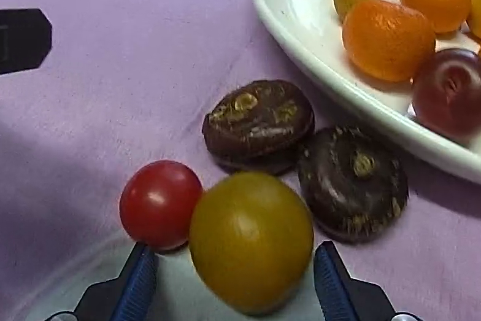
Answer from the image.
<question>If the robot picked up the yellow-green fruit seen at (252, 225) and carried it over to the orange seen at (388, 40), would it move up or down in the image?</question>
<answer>up</answer>
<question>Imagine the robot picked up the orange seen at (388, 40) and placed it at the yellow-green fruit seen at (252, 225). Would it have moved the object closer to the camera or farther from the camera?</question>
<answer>closer</answer>
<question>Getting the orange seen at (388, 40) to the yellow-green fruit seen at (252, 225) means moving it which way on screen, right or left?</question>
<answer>left</answer>
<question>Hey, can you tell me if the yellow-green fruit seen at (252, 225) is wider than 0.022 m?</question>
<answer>yes</answer>
